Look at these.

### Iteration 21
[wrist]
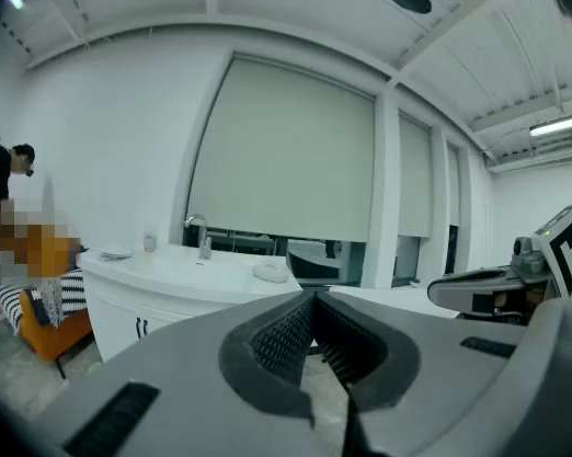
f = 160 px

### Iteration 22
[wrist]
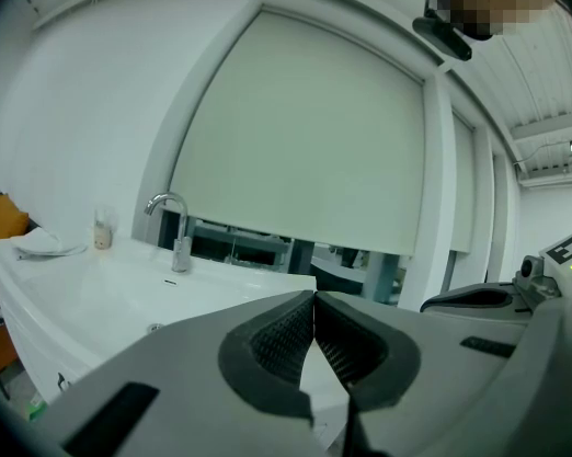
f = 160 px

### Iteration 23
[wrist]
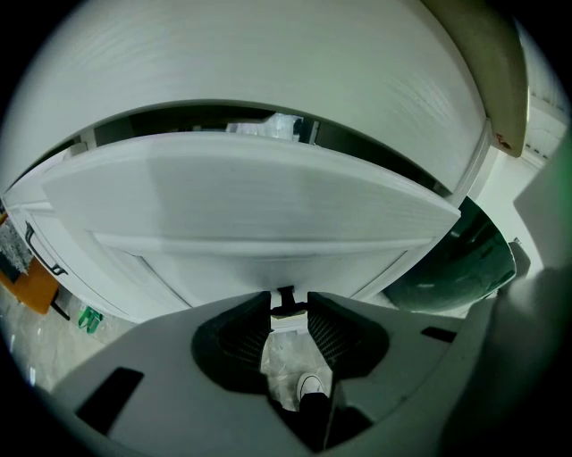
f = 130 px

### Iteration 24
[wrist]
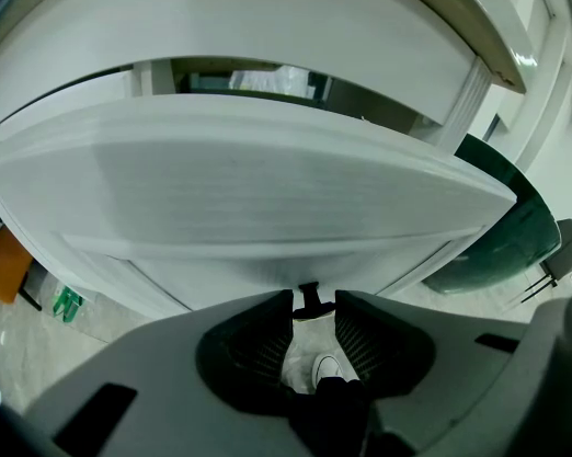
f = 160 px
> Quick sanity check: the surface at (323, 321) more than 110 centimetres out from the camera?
no
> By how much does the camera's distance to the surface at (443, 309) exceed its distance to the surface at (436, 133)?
47.2 centimetres
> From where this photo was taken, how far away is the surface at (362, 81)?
8.6 centimetres
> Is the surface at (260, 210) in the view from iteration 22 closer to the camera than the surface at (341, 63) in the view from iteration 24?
no
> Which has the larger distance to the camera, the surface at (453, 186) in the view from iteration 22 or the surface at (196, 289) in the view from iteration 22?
the surface at (453, 186) in the view from iteration 22
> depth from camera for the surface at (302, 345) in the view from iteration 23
44.6 centimetres
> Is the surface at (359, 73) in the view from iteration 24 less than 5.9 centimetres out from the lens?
no
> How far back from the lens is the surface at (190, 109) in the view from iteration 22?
64.0 centimetres
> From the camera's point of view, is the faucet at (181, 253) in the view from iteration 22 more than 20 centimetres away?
yes
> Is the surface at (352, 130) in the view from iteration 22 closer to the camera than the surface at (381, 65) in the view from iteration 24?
no
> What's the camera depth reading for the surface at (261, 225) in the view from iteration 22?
78.8 centimetres
